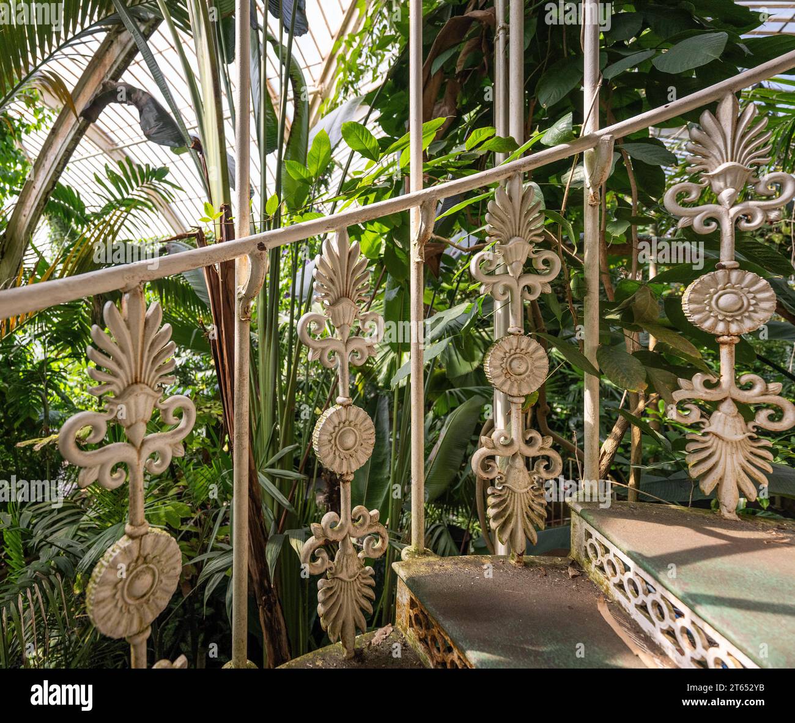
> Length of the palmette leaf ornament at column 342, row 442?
823 mm
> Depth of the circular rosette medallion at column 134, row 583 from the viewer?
1064 mm
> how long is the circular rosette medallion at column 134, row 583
184 mm
